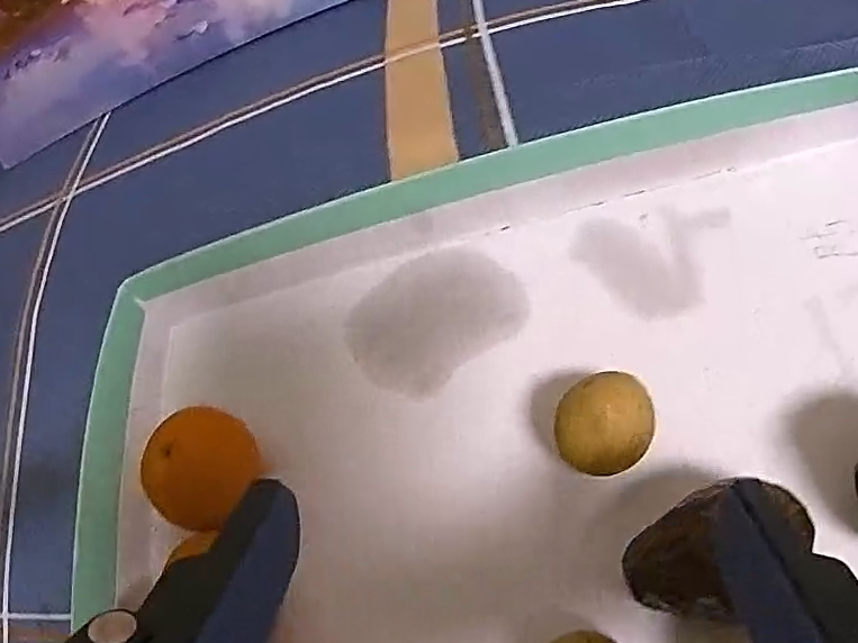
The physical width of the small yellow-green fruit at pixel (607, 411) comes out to 2.5 centimetres.
